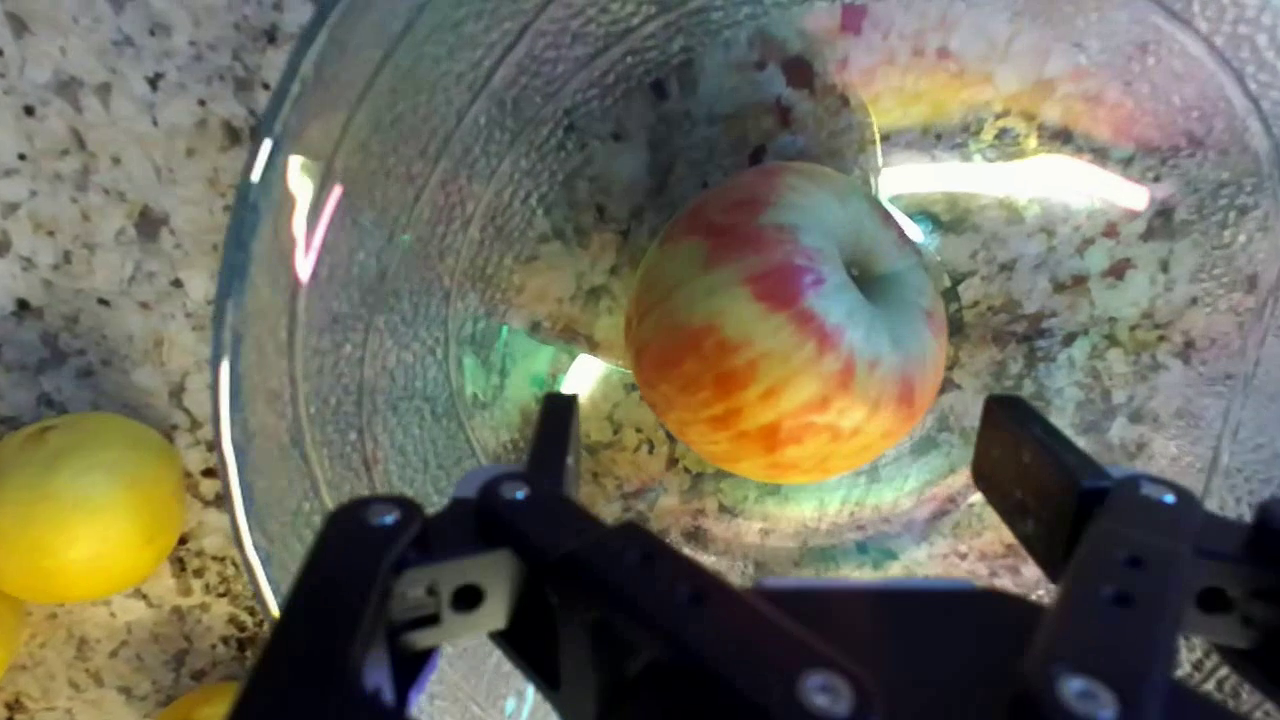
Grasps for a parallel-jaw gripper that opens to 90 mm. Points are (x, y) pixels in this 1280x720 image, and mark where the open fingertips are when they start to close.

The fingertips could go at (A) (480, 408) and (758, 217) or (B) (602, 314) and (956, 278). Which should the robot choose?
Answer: B

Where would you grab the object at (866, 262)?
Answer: [[619, 398], [944, 234]]

